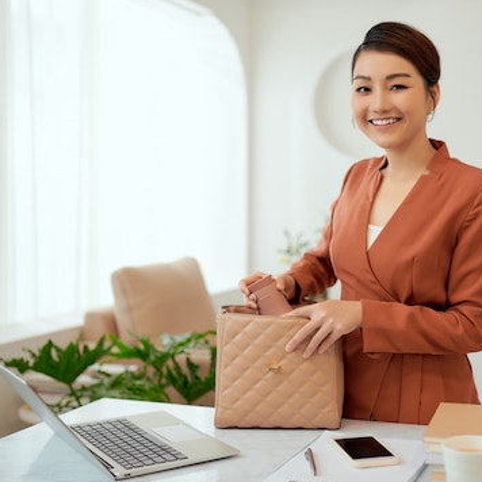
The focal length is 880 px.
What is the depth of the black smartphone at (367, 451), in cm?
133.0
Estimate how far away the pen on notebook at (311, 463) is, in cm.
128.7
